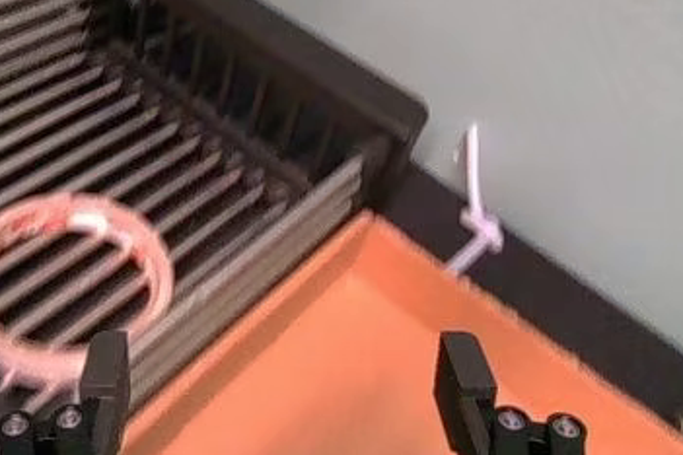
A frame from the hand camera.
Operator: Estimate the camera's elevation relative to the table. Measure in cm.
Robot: 29.7 cm
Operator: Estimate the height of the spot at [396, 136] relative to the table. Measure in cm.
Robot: 7.2 cm
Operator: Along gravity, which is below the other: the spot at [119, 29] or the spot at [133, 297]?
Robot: The spot at [133, 297]
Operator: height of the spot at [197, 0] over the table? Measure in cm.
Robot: 7.9 cm
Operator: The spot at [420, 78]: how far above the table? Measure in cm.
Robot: 3.4 cm
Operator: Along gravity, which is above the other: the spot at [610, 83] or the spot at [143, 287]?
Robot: The spot at [610, 83]
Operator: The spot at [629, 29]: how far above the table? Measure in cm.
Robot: 12.0 cm
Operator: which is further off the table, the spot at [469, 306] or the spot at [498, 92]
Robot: The spot at [498, 92]
